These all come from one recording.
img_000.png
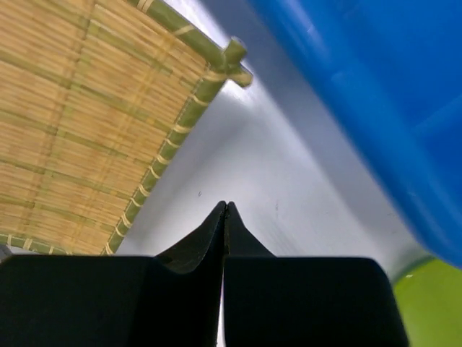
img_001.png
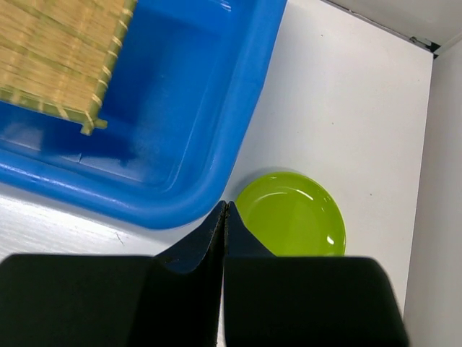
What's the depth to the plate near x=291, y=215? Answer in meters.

The camera sees the plate near x=291, y=215 at a depth of 0.357 meters.

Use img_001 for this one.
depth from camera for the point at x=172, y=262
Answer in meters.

The point at x=172, y=262 is at a depth of 0.073 meters.

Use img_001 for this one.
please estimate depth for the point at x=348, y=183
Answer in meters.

Looking through the camera, the point at x=348, y=183 is about 0.390 meters away.

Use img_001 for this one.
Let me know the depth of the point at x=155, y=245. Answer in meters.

The photo places the point at x=155, y=245 at a depth of 0.320 meters.

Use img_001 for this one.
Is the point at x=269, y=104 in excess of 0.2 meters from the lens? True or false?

true

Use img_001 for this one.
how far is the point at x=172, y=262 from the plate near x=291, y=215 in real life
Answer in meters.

A straight line from the plate near x=291, y=215 to the point at x=172, y=262 would be 0.299 meters long.

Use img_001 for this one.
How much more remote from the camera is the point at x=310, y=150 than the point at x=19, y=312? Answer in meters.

Along the optical axis, the point at x=310, y=150 is offset behind the point at x=19, y=312 by 0.361 meters.

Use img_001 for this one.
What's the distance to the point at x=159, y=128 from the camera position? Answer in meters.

By my estimate, the point at x=159, y=128 is 0.352 meters from the camera.

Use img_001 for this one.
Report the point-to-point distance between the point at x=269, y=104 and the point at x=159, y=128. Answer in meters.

The vector from the point at x=269, y=104 to the point at x=159, y=128 has a length of 0.153 meters.

